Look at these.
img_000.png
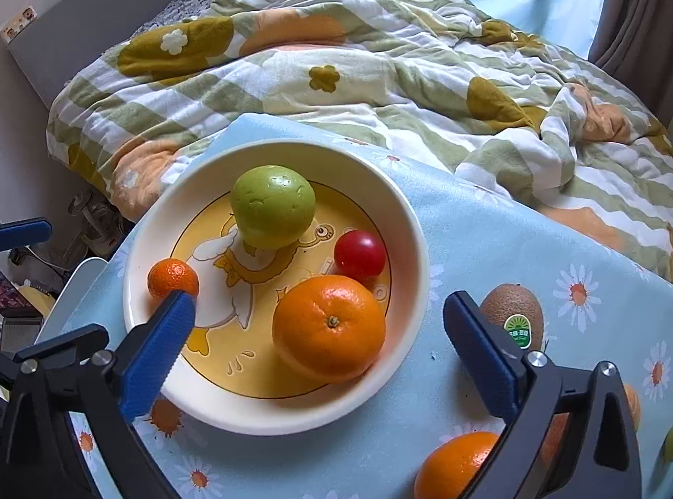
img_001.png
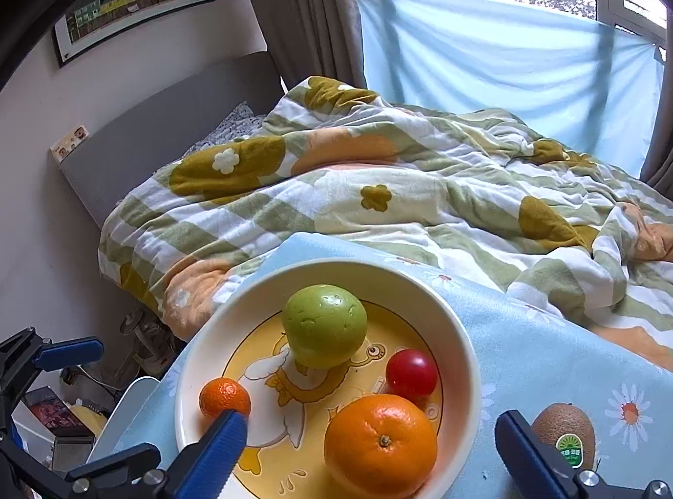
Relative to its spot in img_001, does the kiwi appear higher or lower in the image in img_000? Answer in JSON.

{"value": "higher"}

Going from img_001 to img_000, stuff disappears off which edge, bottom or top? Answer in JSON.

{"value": "top"}

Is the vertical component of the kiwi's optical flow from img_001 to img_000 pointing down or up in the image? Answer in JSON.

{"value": "up"}

